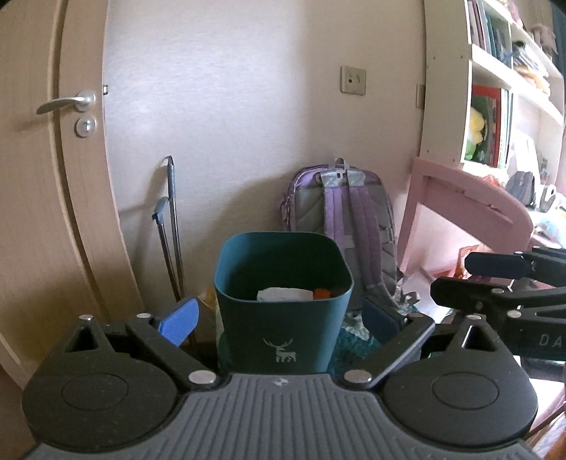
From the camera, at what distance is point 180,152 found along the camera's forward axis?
64.7 centimetres

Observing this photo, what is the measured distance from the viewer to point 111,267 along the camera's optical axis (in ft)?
2.020

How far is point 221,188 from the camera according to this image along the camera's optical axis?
0.719m

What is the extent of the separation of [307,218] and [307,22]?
55.9cm

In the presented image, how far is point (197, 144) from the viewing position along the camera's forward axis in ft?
2.131

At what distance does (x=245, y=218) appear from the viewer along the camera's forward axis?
773 mm

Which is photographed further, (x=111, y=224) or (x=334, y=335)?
(x=111, y=224)

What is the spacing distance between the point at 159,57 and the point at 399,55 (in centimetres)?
71.1

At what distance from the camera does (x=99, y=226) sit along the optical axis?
0.557 meters

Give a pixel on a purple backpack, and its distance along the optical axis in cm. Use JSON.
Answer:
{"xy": [348, 209], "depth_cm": 70.0}

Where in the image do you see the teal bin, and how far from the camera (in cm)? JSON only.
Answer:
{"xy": [283, 308], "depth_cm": 35.3}

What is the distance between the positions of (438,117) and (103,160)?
95.4 centimetres

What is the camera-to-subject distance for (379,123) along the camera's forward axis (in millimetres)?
730

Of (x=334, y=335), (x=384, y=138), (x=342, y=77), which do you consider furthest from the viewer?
(x=384, y=138)

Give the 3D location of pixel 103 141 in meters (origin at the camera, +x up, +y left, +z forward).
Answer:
(0.212, 0.415, 0.483)

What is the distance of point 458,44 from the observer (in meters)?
0.489

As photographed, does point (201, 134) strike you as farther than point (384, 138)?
No

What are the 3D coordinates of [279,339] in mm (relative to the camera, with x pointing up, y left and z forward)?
(-166, 3, 385)

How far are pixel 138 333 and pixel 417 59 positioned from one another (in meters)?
0.971
